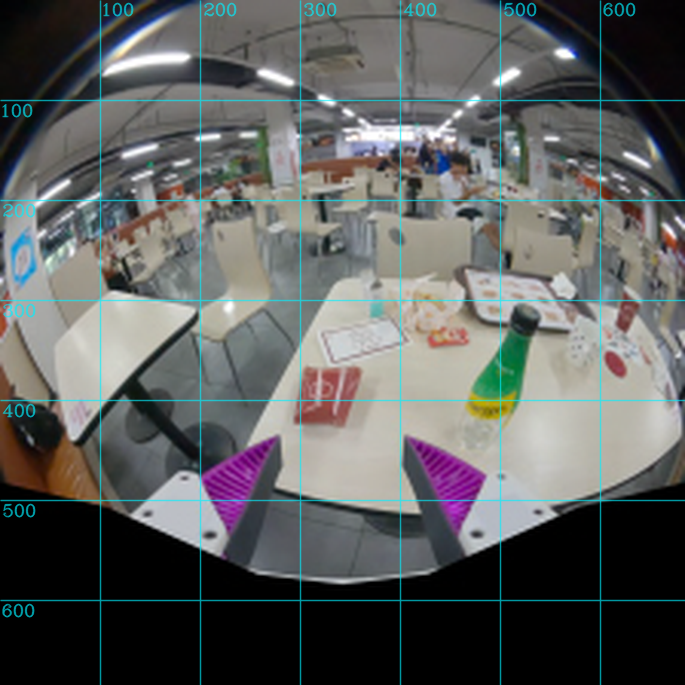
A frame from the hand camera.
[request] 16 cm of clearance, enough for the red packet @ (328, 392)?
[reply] Yep.
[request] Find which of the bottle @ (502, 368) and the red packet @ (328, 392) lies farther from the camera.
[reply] red packet
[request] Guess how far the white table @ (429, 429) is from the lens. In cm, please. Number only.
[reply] 35.0
